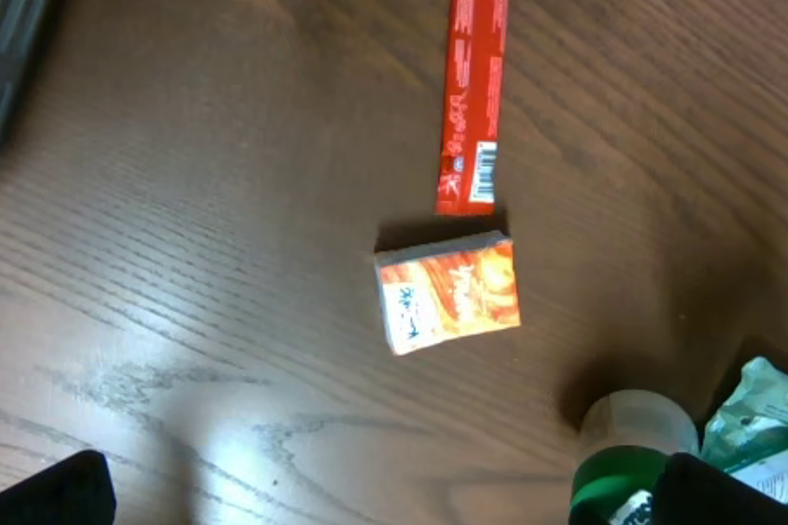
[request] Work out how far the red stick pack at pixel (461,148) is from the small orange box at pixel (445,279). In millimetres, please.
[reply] 70 mm.
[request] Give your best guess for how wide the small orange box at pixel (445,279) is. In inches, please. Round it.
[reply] 2 in.
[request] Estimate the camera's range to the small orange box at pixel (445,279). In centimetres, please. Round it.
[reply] 29 cm.
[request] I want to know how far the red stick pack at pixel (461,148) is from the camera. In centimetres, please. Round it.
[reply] 30 cm.
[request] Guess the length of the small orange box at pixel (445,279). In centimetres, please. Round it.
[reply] 7 cm.
